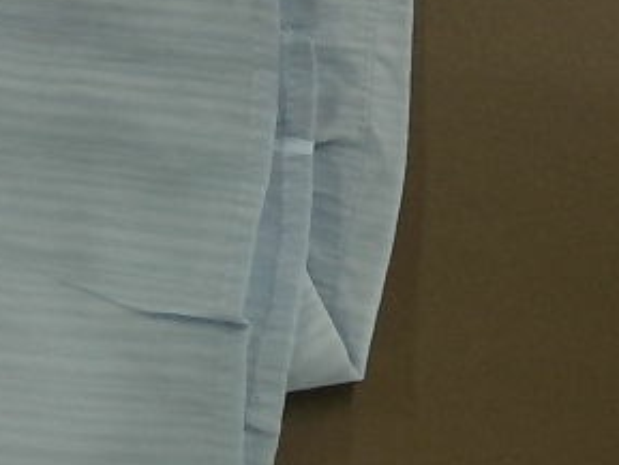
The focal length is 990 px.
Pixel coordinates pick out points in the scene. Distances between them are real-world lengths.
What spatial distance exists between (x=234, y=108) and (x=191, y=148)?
17 mm

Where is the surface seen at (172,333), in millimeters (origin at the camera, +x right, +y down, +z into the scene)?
(-39, 28, 282)

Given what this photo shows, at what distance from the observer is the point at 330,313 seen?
0.281 meters

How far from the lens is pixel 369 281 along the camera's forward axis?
0.281 metres

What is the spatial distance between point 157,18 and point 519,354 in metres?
0.141

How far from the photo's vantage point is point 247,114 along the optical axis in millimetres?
283

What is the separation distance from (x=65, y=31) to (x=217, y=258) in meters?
0.080

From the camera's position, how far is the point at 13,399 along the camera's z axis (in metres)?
0.283

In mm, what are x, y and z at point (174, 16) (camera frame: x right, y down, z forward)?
(-39, -63, 285)

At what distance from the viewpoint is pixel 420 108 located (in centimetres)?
28.3

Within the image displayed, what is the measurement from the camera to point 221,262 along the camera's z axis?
0.281 meters

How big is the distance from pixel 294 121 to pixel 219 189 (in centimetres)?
2.9

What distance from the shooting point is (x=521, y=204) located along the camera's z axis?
28.2cm

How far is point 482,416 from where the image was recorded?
0.283 metres

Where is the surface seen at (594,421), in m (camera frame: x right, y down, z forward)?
(0.079, 0.052, 0.281)

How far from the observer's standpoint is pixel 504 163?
0.926ft

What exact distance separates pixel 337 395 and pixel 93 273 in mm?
78

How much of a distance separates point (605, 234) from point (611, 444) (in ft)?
0.191
